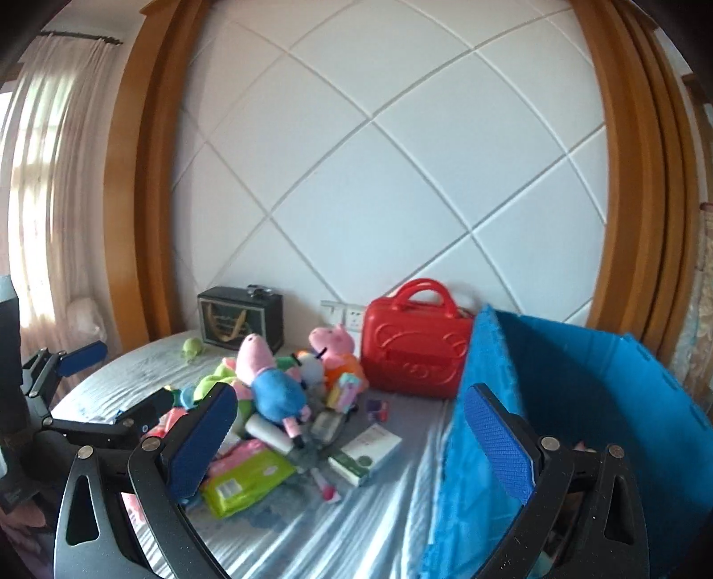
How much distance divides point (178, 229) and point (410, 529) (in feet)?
3.801

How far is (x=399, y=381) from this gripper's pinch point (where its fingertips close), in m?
0.579

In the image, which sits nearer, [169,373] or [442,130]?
[442,130]

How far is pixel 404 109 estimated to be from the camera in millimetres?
612

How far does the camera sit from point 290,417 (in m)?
0.466

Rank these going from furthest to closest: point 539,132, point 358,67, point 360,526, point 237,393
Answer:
point 358,67, point 539,132, point 237,393, point 360,526

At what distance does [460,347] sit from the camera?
2.003ft

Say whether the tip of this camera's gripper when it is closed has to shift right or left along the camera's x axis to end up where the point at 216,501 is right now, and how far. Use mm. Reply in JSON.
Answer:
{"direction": "left", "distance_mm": 216}

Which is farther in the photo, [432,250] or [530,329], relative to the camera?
[432,250]

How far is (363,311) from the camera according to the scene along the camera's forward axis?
2.666ft

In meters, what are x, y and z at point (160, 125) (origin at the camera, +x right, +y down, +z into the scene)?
(-0.696, -0.652, 0.657)

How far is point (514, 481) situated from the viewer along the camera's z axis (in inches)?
2.52

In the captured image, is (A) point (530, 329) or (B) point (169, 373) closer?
(A) point (530, 329)

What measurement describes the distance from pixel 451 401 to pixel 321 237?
0.588 metres

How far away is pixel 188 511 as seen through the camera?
30.7cm

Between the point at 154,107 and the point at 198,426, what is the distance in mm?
1183

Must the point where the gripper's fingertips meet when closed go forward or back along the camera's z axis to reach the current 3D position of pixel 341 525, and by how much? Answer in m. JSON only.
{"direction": "forward", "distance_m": 0.211}

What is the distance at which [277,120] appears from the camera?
2.274 ft

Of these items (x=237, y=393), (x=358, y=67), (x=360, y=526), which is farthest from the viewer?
(x=358, y=67)

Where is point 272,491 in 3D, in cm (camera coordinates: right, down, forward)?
(-14.0, 33.3, 39.3)

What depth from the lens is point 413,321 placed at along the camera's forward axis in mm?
630

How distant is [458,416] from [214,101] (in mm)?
1194

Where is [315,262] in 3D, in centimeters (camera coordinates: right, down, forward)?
(-10.7, -12.5, 81.1)

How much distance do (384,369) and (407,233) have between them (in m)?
0.367

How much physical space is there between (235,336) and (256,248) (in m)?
0.287

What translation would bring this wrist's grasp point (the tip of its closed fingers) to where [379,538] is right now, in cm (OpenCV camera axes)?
(4.4, 33.4, 18.7)

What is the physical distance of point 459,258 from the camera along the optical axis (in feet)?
2.333
